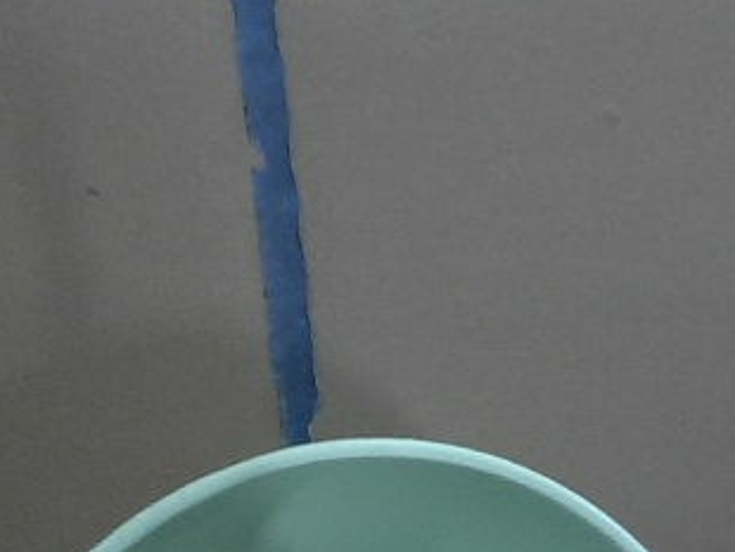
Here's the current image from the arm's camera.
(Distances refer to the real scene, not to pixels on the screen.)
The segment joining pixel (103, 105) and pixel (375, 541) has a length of 4.1 inches.
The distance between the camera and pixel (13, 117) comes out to 8.8 inches.
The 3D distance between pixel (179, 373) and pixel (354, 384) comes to 1.5 inches.
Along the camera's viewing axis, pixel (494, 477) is 7.2 inches out.
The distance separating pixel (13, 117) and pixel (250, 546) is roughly 3.9 inches.
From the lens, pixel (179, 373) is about 8.9 inches away.
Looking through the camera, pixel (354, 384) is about 9.2 inches away.
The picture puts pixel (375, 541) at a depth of 8.1 inches.
